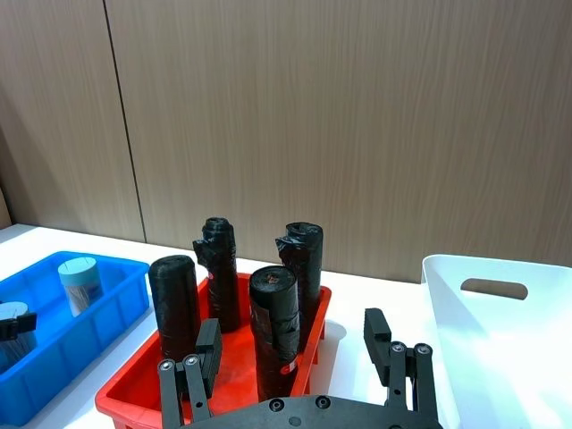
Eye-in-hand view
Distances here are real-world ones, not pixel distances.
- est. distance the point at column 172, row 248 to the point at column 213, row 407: 43.1 centimetres
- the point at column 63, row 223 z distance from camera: 83.4 centimetres
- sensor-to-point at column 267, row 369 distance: 33.0 centimetres
